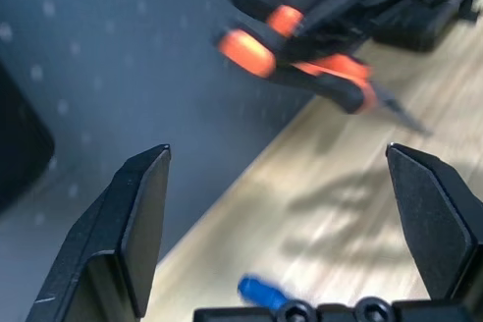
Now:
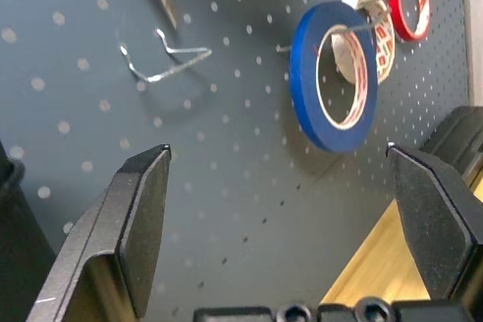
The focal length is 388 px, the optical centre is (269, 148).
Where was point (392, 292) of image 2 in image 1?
[349, 128]
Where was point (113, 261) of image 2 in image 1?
on the gripper
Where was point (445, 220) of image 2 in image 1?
on the gripper
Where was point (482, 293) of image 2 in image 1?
on the gripper
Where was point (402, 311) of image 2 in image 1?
on the gripper
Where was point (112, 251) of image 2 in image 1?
on the gripper
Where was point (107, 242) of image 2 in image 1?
on the gripper
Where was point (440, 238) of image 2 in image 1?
on the gripper
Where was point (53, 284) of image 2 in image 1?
on the gripper
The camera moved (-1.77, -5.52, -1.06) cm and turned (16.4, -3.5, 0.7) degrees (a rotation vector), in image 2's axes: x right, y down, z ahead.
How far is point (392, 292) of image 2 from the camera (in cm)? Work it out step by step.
Match in image 1: (349, 128)
Lens distortion: small
Without the rotation = (349, 128) rotated by (-16.4, 3.5, -0.7) degrees = (377, 240)
Parallax in y = 240 - 292 = -52 px
Pixels from centre = 240 - 148 = 92 px
Depth = (focal length * move down - pixels from centre * move ahead) / parallax = (388 * (-5.52) - 92 * (-1.06)) / (-52) = (-2141.76 - (-97.52)) / (-52) = -2044.24 / (-52) = 39.3 cm
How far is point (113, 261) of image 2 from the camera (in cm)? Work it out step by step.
Match in image 1: it moves with the camera, so can't triangulate
Depth ≈ 8.0 cm
